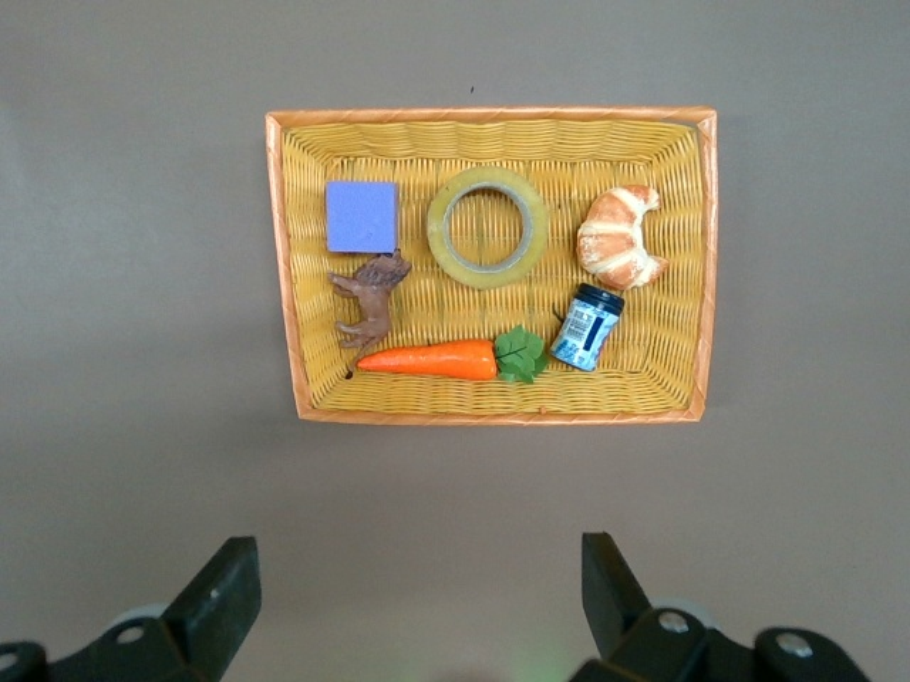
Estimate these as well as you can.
For alignment with the yellow basket at <576, 152>, the direction of travel is right.
The sideways correction needed to align the end effector with the purple cube at <361, 209> is 7.0 centimeters left.
Right now, the small dark-lidded blue jar at <595, 311> is 39.3 centimeters from the gripper tips.
Relative to the gripper's fingertips, the tape at <504, 181> is positioned 5.5 centimeters right, 16.6 centimeters up and 35.3 centimeters forward.
